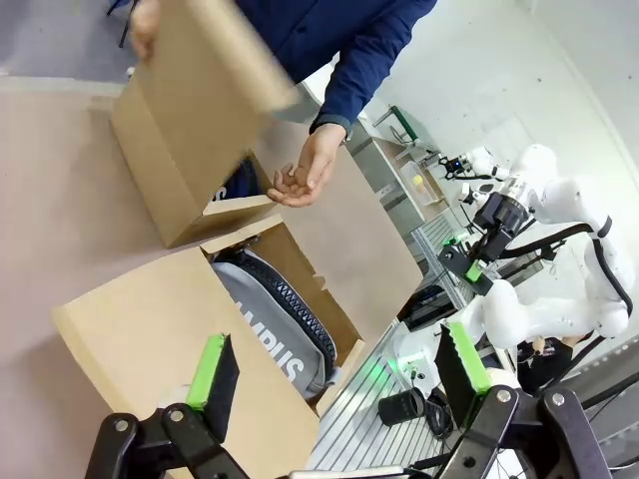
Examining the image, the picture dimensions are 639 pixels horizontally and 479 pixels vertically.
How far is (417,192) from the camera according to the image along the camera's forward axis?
2.080 meters

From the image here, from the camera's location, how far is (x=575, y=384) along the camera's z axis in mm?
2873

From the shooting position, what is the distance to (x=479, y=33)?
9.472ft

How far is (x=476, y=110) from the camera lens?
122.78 inches

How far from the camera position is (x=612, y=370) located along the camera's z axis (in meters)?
2.661

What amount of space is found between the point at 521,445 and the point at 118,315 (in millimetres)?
275

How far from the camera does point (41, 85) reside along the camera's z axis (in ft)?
3.547

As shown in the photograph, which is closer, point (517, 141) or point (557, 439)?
point (557, 439)

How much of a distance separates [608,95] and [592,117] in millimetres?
299

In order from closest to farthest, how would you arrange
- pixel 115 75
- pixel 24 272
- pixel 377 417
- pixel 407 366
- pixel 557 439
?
1. pixel 557 439
2. pixel 24 272
3. pixel 377 417
4. pixel 407 366
5. pixel 115 75

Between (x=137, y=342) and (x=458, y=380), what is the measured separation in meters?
0.238

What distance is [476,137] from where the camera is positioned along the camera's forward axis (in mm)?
3185

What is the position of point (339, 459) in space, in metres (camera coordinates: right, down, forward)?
(0.044, 0.452, 0.670)

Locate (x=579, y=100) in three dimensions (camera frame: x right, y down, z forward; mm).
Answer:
(2466, -1369, 2605)

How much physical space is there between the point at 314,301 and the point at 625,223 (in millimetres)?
3610

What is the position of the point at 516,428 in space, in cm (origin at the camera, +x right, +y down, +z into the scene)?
(5.7, 5.3, 8.4)

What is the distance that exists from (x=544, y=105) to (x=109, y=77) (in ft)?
11.409

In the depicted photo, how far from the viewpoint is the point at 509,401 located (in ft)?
0.280

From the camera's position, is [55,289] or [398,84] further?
[398,84]

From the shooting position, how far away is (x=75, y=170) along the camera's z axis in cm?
38.7

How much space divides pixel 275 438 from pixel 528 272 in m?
2.718

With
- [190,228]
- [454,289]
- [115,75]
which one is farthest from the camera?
[454,289]
